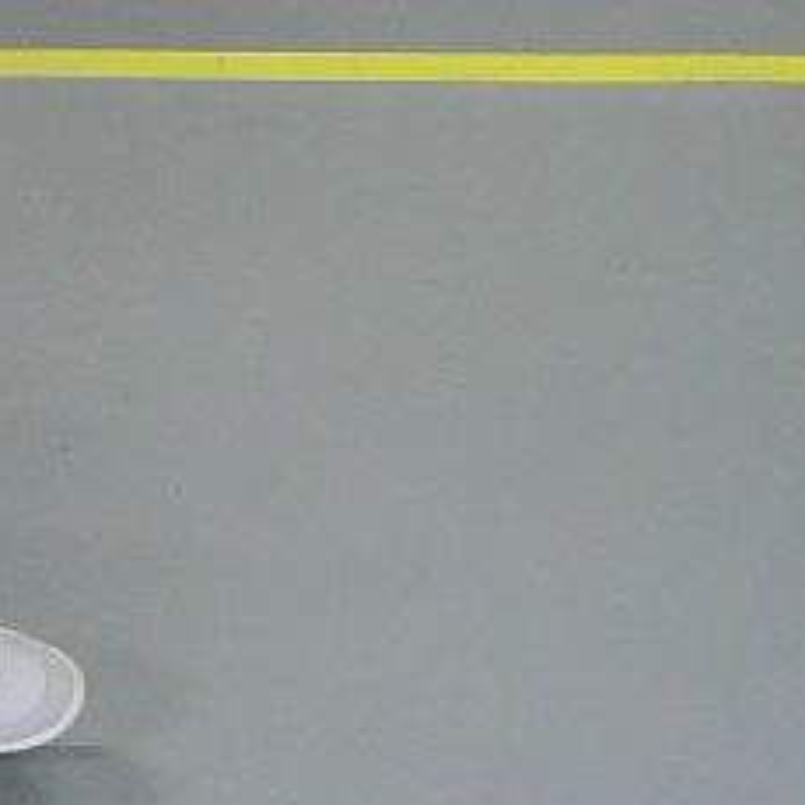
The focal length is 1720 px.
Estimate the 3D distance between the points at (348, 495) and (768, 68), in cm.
82.9
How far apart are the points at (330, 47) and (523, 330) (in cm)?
54.7
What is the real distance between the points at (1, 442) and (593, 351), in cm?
60.7
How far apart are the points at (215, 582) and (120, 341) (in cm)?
34.0
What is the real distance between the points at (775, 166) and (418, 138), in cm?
41.8
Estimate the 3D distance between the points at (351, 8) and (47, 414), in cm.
73.8
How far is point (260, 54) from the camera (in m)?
2.104
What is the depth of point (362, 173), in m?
1.972
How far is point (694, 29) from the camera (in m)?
2.125
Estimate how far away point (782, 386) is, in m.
1.761
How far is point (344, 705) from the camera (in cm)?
151.7
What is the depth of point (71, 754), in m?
1.485
